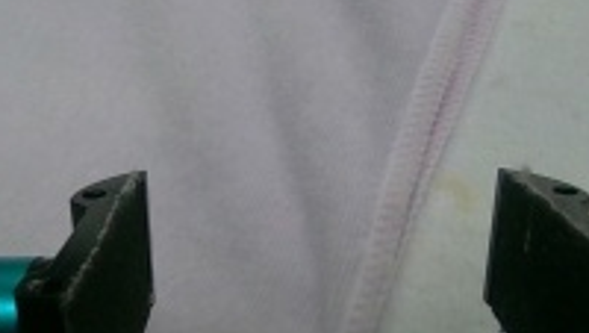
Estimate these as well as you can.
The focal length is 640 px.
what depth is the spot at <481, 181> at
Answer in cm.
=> 14.2 centimetres
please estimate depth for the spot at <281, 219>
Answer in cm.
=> 14.4 centimetres
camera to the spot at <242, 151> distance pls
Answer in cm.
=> 15.7 centimetres
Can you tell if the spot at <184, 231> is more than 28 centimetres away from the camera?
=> nope
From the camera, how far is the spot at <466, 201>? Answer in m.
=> 0.139 metres
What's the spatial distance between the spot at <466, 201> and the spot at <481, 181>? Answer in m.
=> 0.006 metres
